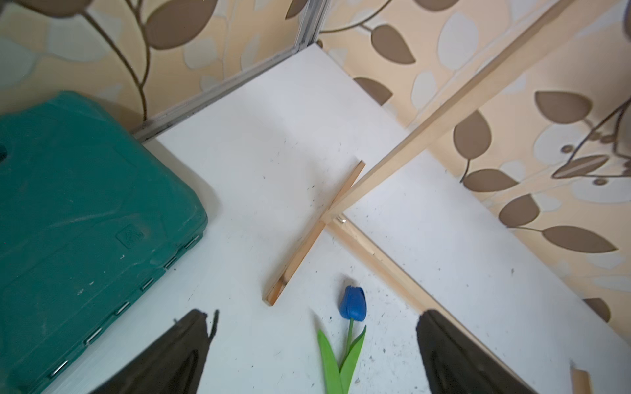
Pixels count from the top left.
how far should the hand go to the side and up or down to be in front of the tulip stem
Shift it 1.8 in right and 7.8 in down.
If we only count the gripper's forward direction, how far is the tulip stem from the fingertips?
4.5 in.
